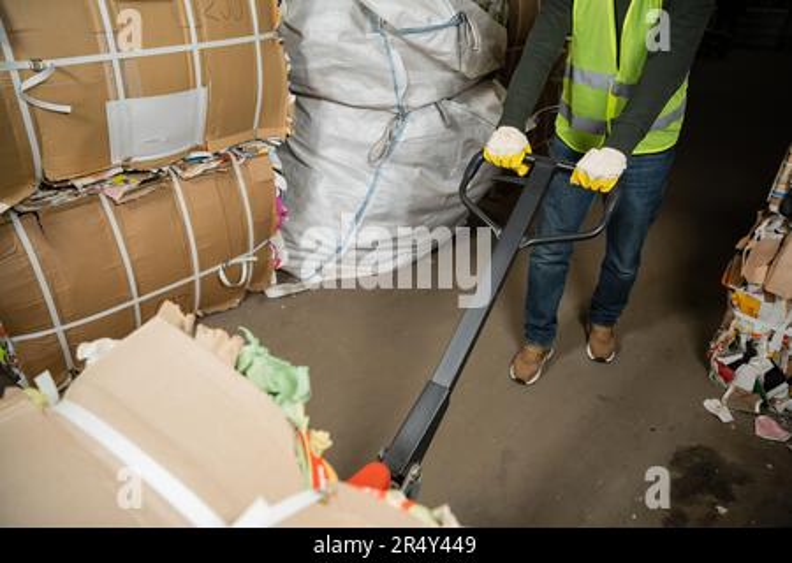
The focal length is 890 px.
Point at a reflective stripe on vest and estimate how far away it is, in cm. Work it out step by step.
Location: (599, 81)
Edge pixels: (565, 71), (630, 92)
Apparent size = √((630 − 565)² + (92 − 71)²) = 68 px
Real size ≈ 21.0 cm
Depth = focal length × real size / apparent size = 890 × 21.0 / 68 = 274.9 cm
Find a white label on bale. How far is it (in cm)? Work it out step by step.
Location: (155, 125)
Edge pixels: (110, 138), (205, 111)
Apparent size = √((205 − 110)² + (138 − 111)²) = 99 px
Real size ≈ 33.3 cm
Depth = focal length × real size / apparent size = 890 × 33.3 / 99 = 299.4 cm
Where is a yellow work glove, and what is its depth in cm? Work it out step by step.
Location: (599, 169)
Edge pixels: (574, 183), (625, 157)
Apparent size = √((625 − 574)² + (183 − 157)²) = 57 px
Real size ≈ 16.0 cm
Depth = focal length × real size / apparent size = 890 × 16.0 / 57 = 249.8 cm
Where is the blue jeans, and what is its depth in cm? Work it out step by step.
Location: (618, 241)
Edge pixels: (532, 342), (645, 155)
Apparent size = √((645 − 532)² + (342 − 155)²) = 218 px
Real size ≈ 74.7 cm
Depth = focal length × real size / apparent size = 890 × 74.7 / 218 = 305.0 cm
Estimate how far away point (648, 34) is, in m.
2.528
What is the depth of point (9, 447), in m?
1.760
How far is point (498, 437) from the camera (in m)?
3.024
